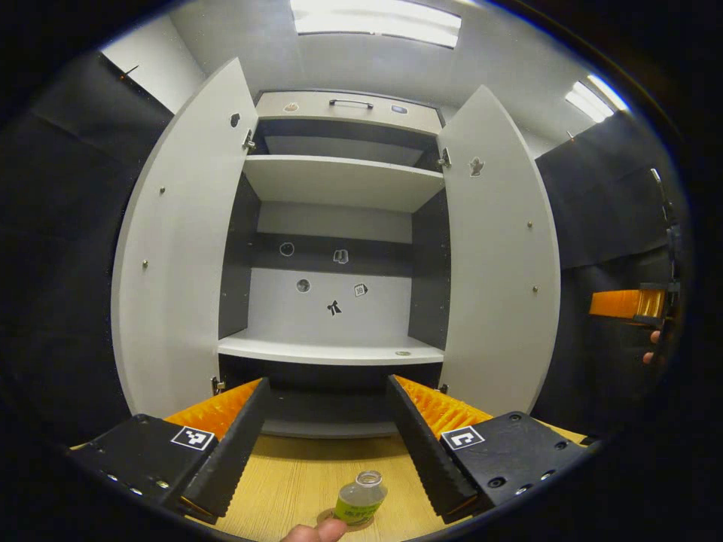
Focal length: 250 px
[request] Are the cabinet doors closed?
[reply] No, both doors are open.
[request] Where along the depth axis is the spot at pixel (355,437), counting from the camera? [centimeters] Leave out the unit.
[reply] 41.1
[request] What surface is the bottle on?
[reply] The bottle is on a light wood-coloured surface.
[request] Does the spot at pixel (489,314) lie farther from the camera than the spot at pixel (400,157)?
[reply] no
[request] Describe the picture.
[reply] A wide-angle view shows two black and orange gripper jaws in front of an open, mostly empty cabinet, with a person's fingers by a small bottle below.
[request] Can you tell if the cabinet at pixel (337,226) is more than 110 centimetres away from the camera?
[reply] no
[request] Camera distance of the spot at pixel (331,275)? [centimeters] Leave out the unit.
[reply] 70.0
